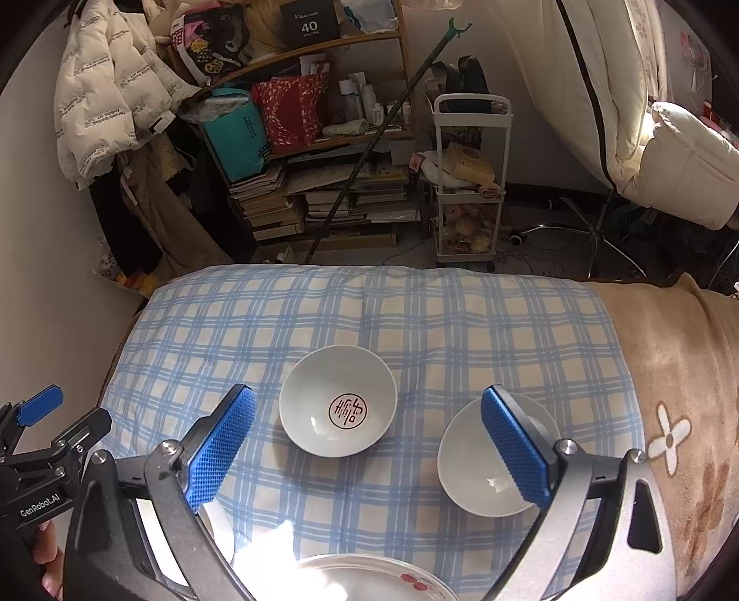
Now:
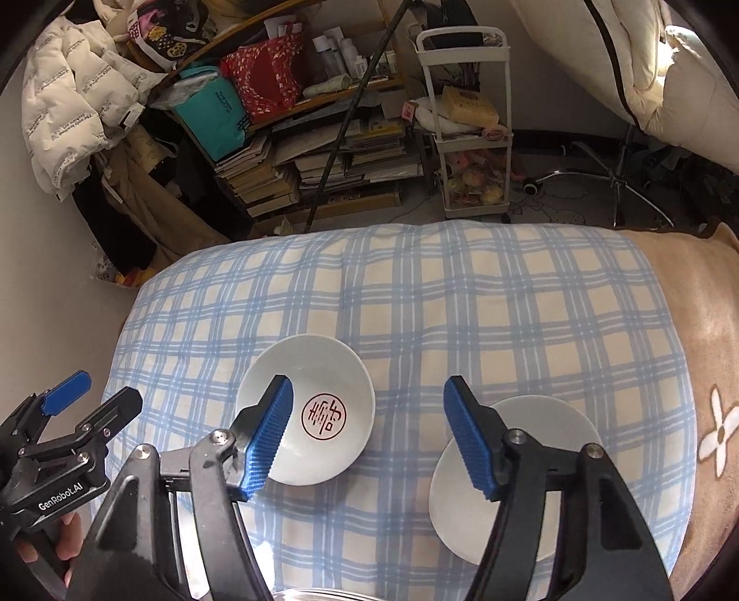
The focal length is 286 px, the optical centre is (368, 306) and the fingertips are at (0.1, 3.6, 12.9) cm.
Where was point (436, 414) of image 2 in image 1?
[437, 410]
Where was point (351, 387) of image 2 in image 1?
[376, 389]
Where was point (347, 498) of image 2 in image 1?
[365, 475]
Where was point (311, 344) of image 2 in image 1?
[347, 353]
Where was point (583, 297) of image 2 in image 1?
[547, 333]
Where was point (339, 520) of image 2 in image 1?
[357, 496]
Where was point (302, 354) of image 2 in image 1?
[337, 361]
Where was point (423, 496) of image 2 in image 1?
[428, 473]
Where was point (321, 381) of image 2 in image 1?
[348, 384]
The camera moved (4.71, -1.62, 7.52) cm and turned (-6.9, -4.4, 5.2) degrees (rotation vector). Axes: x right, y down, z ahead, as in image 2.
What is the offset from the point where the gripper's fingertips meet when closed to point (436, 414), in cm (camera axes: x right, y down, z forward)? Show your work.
In image 1: (437, 410)
Lens distortion: small
Corrected for the turn = (437, 410) rotated by (6.9, 4.4, -5.2) degrees = (465, 367)
Disparity in y = 367 - 414 = -47 px
Pixels from centre = 367 - 306 = 61 px
Depth = (focal length * move down - pixels from centre * move ahead) / disparity = (286 * (-1.62) - 61 * 7.52) / (-47) = (-463.32 - 458.72) / (-47) = -922.04 / (-47) = 19.6 cm
Right of the camera ~ 5.0 cm
Down from the camera ~ 7.9 cm
From the fingertips = (right, down, depth) - fingertips = (5.0, 7.9, 19.6) - (0.1, 3.6, 12.9) = (4.9, 4.3, 6.7) cm
Between the fingers? no
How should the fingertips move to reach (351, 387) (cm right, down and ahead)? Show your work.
In image 1: (376, 389)
Lens distortion: small
Corrected for the turn = (376, 389) rotated by (6.9, 4.4, -5.2) degrees = (403, 351)
Disparity in x = 403 - 351 = 52 px
Pixels from centre = 403 - 368 = 35 px
Depth = (focal length * move right - pixels from centre * move ahead) / disparity = (286 * 4.71 - 35 * 7.52) / 52 = (1347.06 - 263.2) / 52 = 1083.86 / 52 = 20.8 cm
Right of the camera ~ -1.3 cm
Down from the camera ~ 6.0 cm
From the fingertips = (right, down, depth) - fingertips = (-1.3, 6.0, 20.8) - (0.1, 3.6, 12.9) = (-1.4, 2.4, 7.9) cm
Between the fingers? no
